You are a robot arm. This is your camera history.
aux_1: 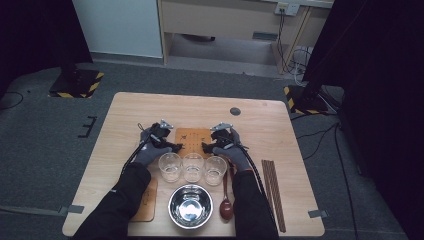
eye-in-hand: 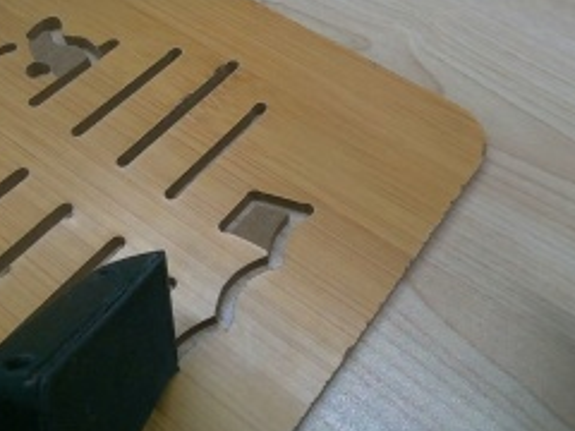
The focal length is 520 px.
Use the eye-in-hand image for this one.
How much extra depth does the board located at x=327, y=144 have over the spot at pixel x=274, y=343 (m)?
Approximately 0.023 meters

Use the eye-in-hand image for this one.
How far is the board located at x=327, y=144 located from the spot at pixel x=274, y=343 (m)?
Approximately 0.050 meters

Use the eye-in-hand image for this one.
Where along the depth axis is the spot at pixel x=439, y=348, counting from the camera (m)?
Approximately 0.102 meters

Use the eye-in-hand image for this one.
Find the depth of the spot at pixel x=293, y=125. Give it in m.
Approximately 0.131 meters

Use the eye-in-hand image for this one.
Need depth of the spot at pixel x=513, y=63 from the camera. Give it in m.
Approximately 0.143 meters

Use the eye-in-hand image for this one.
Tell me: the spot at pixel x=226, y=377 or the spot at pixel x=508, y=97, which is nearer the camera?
The spot at pixel x=226, y=377

